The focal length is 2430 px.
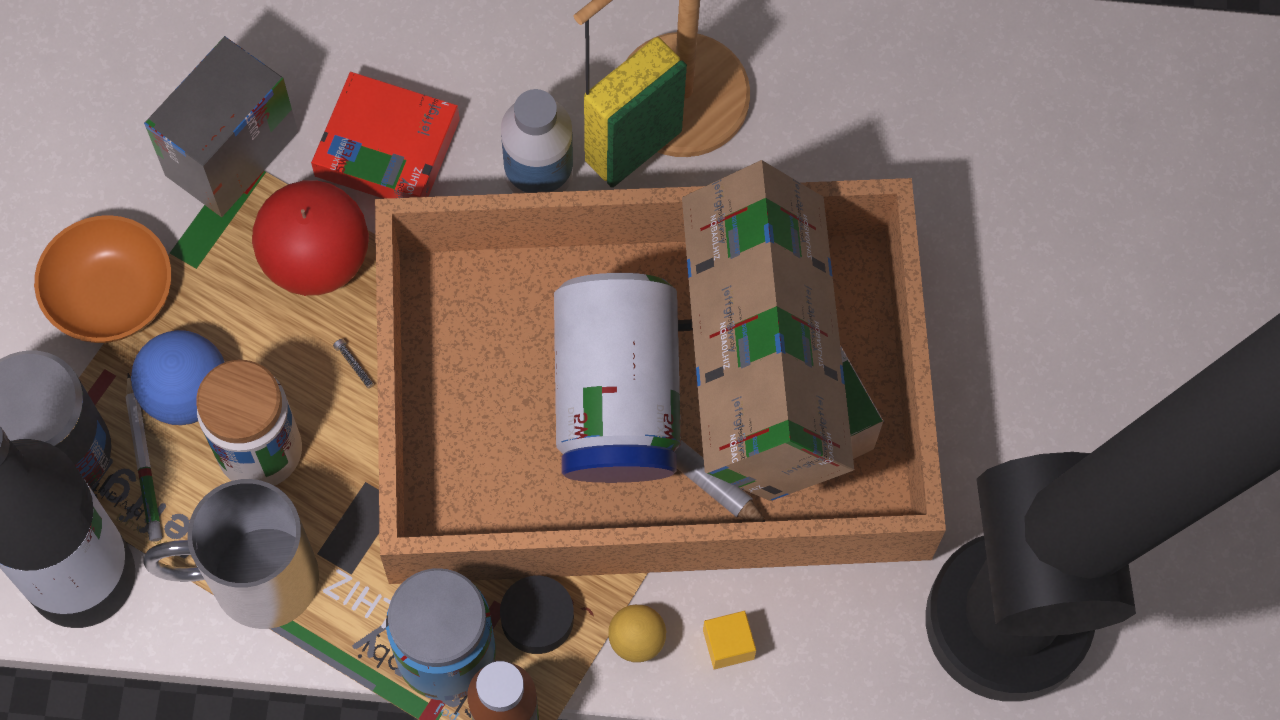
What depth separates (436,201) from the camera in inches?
67.48

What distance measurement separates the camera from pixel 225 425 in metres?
1.613

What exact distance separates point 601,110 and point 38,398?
1.398ft

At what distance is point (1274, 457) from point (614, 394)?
506 millimetres

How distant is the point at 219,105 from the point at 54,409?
253mm

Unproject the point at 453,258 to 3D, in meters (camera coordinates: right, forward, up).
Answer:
(-0.136, 1.777, 0.074)

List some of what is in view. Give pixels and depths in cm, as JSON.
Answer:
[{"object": "bowl", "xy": [102, 279], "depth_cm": 176.6}, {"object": "sponge", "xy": [634, 111], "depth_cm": 167.9}]

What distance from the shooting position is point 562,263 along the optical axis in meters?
1.777

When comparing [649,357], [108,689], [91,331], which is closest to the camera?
[649,357]

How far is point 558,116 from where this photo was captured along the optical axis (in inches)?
67.94

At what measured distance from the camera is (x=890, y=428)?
173.7cm

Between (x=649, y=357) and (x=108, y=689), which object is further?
(x=108, y=689)

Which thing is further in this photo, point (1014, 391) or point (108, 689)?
point (108, 689)

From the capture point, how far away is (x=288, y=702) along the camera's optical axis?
2.551 meters

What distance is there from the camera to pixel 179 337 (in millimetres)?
1692

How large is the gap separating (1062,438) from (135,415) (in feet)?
2.169

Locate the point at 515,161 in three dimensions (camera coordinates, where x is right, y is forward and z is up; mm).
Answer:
(-89, 1743, 142)

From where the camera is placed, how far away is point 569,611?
166.8cm
